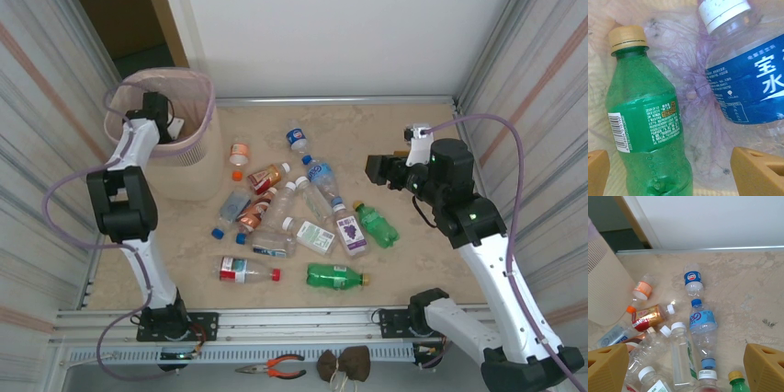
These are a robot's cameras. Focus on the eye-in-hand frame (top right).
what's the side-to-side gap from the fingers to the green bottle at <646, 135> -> Something like 1.7 centimetres to the left.
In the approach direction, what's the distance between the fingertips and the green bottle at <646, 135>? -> 2.8 centimetres ahead.
